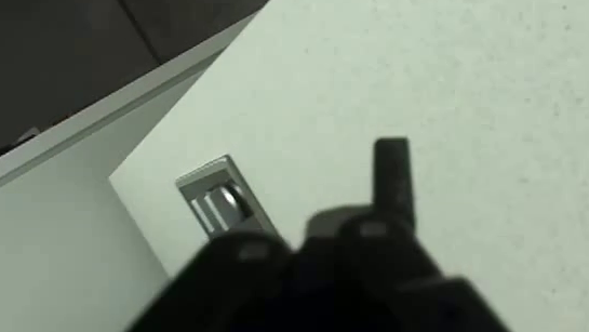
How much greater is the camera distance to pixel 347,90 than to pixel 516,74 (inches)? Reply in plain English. My estimate is 6.0 in.
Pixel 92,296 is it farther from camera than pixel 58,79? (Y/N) N.
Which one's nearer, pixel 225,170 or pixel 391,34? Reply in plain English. Pixel 391,34 is closer.
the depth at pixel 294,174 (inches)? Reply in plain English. Maybe 24.6 in.
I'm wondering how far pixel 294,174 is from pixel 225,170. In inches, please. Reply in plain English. Approximately 6.7 in.
